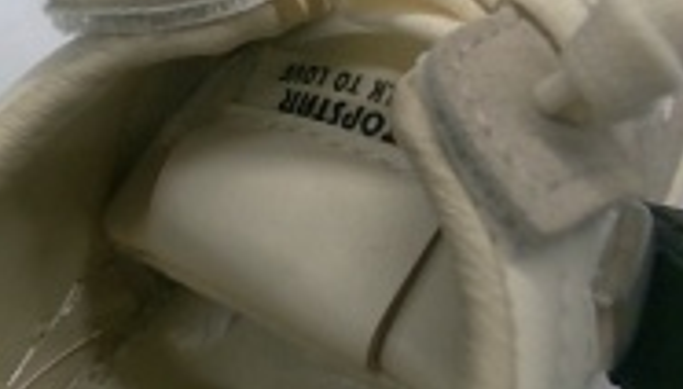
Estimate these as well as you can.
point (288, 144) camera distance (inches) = 3.3
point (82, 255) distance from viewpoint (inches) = 3.4
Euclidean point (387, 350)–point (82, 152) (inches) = 1.5
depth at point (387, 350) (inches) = 3.0
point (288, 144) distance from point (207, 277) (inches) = 0.6
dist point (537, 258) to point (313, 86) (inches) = 1.2
